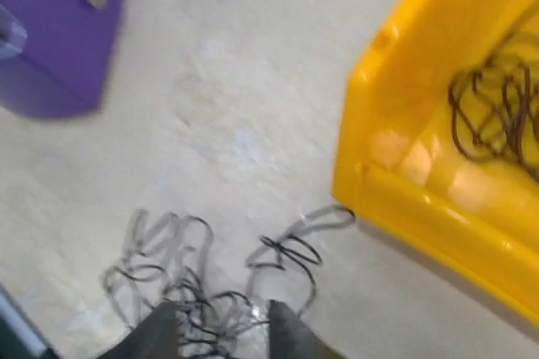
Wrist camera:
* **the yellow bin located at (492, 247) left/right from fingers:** right 10.2 centimetres
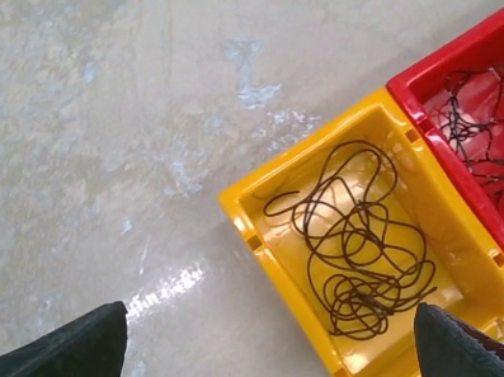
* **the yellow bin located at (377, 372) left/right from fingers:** right 6.4 centimetres
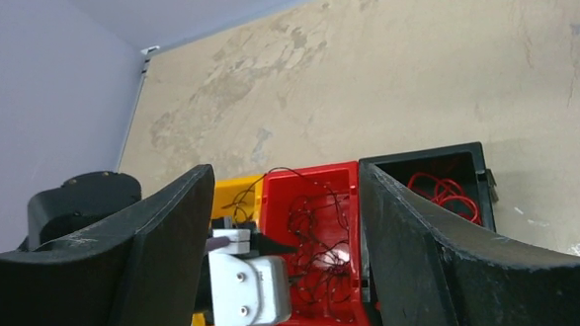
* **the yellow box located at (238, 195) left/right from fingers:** left 6.3 centimetres
